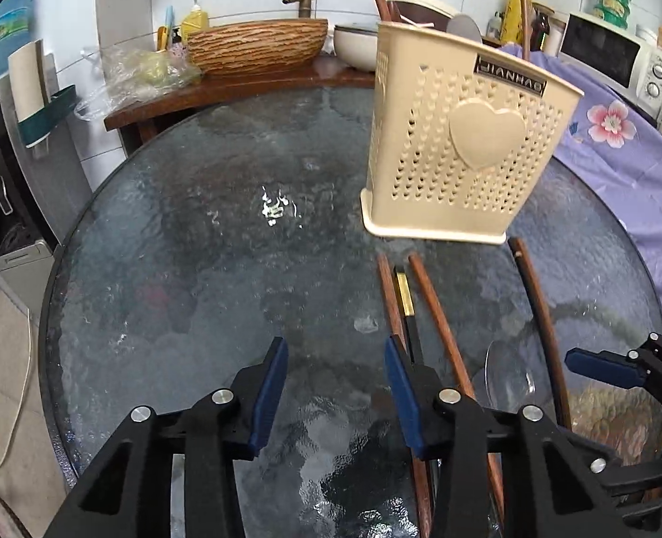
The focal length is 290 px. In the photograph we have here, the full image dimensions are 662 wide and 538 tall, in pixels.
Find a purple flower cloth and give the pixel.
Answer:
(642, 179)

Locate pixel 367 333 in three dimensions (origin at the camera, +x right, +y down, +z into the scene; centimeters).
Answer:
(2.2, 3.9, 17.2)

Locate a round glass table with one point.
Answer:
[175,282]

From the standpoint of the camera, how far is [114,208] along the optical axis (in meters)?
0.24

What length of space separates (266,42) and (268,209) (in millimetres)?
517

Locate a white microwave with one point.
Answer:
(618, 58)

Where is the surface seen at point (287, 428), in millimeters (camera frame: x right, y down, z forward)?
(-23, 84, 134)

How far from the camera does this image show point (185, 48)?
0.60 metres

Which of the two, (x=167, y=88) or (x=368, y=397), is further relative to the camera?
(x=167, y=88)

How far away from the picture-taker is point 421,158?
16.8cm

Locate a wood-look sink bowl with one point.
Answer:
(254, 46)

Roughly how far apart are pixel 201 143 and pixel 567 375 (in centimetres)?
46.2

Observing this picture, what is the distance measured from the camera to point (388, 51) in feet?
0.40

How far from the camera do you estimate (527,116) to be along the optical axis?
0.429 feet

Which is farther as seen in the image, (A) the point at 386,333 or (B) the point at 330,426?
(A) the point at 386,333

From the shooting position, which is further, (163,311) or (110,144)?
(110,144)

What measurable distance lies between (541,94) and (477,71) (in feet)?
0.16

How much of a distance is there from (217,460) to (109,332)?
16.8 centimetres

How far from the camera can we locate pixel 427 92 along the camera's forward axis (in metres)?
0.13

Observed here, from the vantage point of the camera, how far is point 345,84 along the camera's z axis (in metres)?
0.57

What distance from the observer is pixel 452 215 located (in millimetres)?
207

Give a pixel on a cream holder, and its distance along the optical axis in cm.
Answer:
(460,142), 15.4 cm
